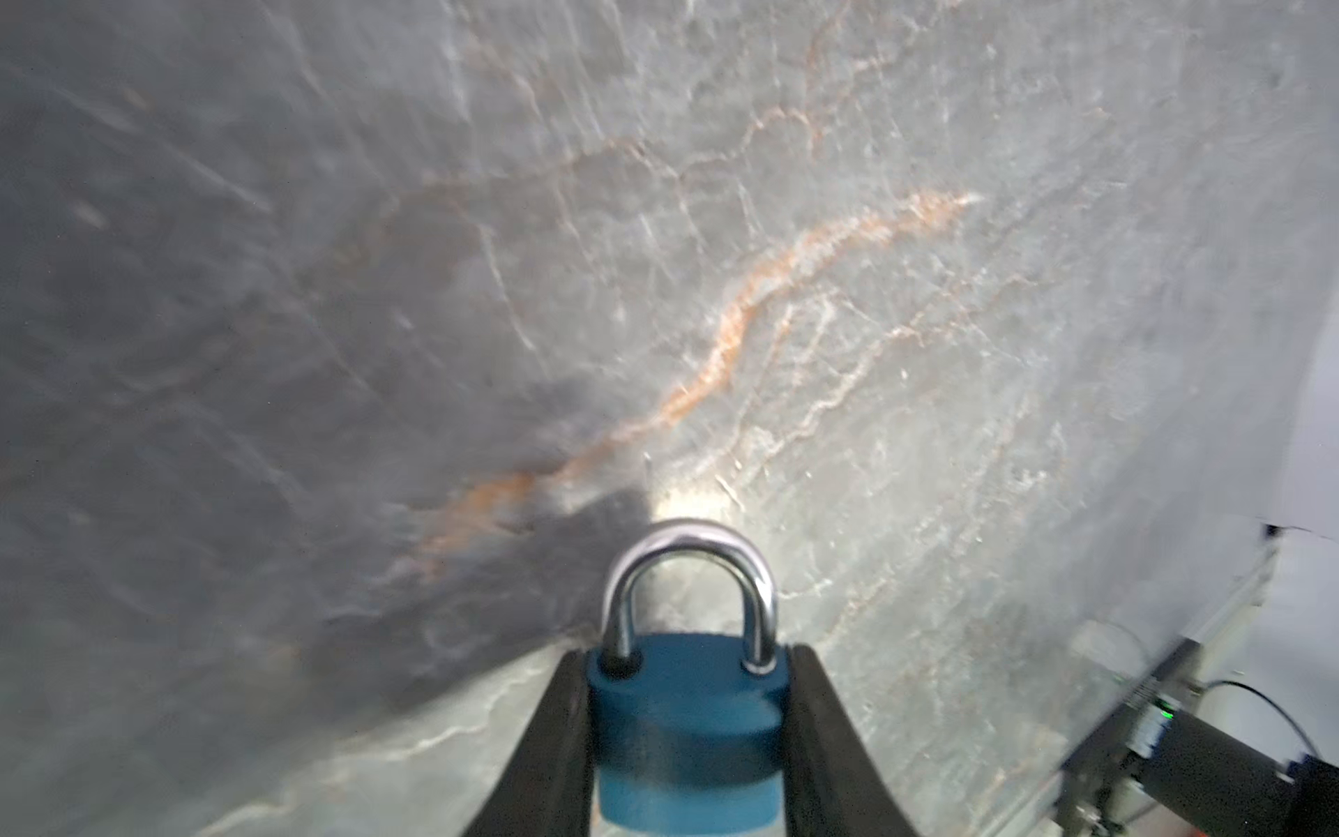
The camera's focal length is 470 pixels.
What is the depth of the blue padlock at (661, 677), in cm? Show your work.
Actual size ≈ 3.5 cm
Endpoints: (587, 677), (788, 677)
Size in the image = 788 - 587 = 201 px
Distance from the camera = focal length · actual size / size in the image = 470 · 3.5 / 201 = 8.2 cm
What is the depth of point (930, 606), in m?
0.181
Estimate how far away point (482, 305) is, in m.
0.086
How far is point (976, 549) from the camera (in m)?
0.189
